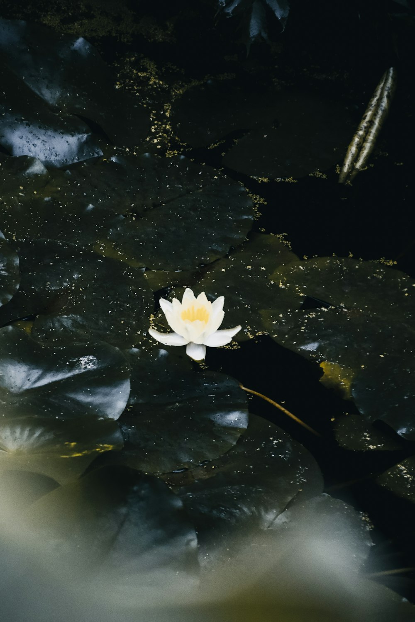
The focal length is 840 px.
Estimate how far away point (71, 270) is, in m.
1.073
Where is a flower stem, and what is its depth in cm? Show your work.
Pixel: (280, 409)
Opposite edges: (239, 384), (320, 435)
Apparent size = sqrt((320 - 239)^2 + (435 - 384)^2) = 96 px
True size ≈ 11.1 cm
Distance from the camera = focal length * true size / apparent size = 840 * 11.1 / 96 = 97.1 cm
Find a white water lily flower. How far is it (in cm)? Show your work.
Pixel: (194, 324)
Opposite edges: (149, 328), (239, 329)
Apparent size = sqrt((239 - 149)^2 + (329 - 328)^2) = 90 px
True size ≈ 10.6 cm
Distance from the camera = focal length * true size / apparent size = 840 * 10.6 / 90 = 98.9 cm
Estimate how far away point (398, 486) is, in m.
0.894
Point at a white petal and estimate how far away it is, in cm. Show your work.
Pixel: (169, 338)
Opposite edges: (149, 332), (188, 343)
Apparent size = sqrt((188 - 149)^2 + (343 - 332)^2) = 41 px
True size ≈ 4.8 cm
Distance from the camera = focal length * true size / apparent size = 840 * 4.8 / 41 = 98.3 cm
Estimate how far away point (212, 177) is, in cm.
128.8
